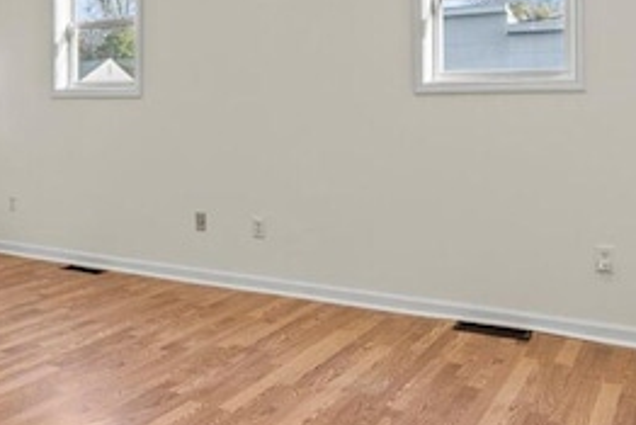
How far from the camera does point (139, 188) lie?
5.21 metres

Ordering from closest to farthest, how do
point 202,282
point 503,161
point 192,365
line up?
1. point 192,365
2. point 503,161
3. point 202,282

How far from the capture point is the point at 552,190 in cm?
420

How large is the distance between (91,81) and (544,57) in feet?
10.00

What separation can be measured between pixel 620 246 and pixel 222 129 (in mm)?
2238

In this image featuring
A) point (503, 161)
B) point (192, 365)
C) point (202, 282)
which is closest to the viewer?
point (192, 365)

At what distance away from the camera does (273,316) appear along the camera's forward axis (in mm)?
4325

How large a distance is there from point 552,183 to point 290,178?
4.65ft

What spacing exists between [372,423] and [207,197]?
2373 millimetres

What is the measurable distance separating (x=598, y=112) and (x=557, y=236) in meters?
0.64

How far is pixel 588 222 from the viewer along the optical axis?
4.15 meters

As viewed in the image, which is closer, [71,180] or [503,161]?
[503,161]

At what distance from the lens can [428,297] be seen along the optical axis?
451 cm

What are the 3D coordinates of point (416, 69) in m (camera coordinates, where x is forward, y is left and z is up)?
(4.37, -0.51, 0.79)

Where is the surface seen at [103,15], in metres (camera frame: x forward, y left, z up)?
(5.33, 1.55, 1.43)

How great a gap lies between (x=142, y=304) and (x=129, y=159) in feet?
4.00

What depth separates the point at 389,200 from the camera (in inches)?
178

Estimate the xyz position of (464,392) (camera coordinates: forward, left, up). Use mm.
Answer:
(3336, -531, -677)

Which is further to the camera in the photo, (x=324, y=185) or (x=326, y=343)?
(x=324, y=185)

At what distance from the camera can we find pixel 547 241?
13.9 ft

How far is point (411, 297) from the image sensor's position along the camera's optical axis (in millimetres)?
4540

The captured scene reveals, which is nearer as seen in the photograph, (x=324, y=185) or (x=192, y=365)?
(x=192, y=365)

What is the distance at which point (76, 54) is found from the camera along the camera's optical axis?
550 cm
